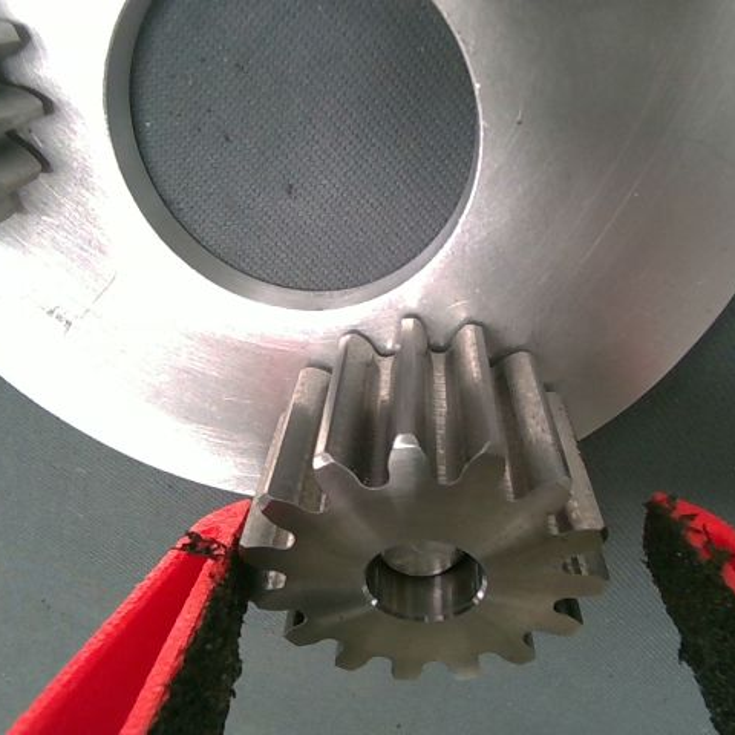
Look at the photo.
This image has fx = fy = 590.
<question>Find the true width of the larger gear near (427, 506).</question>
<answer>0.047 metres</answer>
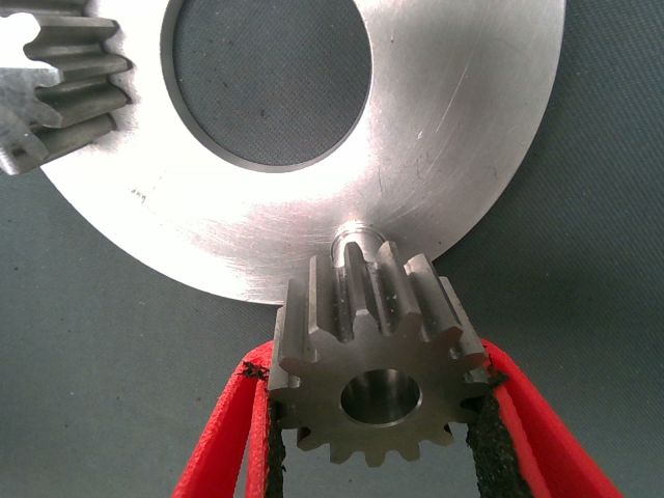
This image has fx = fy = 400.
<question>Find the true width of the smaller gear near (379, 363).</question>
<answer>0.047 metres</answer>
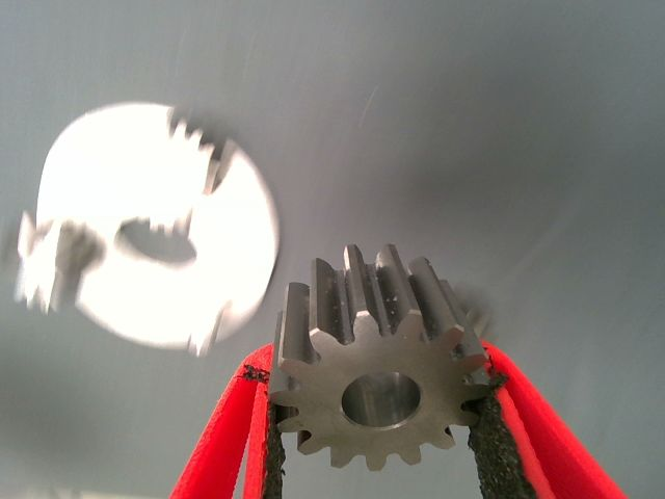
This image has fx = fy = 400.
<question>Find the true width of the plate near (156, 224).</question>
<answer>0.133 metres</answer>
